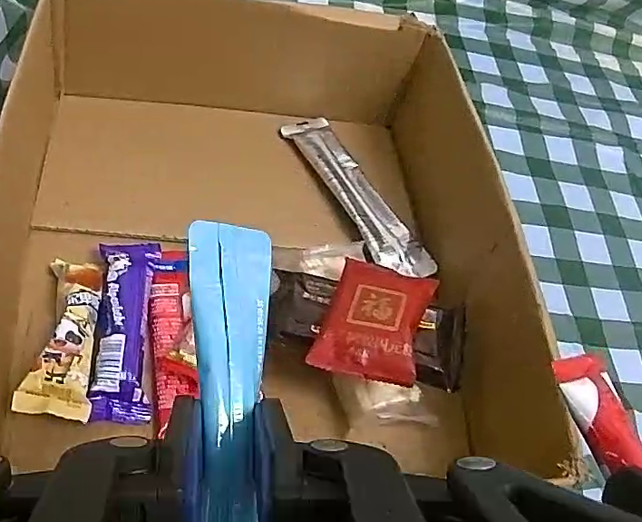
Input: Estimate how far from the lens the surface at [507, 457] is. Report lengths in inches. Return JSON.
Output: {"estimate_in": 13.8}
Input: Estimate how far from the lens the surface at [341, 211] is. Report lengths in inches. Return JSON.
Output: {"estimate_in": 19.0}
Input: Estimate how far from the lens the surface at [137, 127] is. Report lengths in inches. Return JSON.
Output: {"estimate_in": 19.0}
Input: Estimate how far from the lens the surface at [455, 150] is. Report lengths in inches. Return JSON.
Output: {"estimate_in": 17.4}
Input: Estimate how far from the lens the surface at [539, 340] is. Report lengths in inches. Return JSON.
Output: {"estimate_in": 13.0}
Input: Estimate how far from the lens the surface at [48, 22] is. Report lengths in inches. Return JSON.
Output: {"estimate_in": 16.3}
